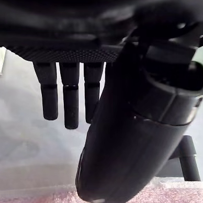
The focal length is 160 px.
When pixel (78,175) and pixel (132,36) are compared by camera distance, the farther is pixel (78,175).
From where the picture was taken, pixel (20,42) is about 6 centimeters away.
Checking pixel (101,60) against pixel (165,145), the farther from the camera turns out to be pixel (101,60).
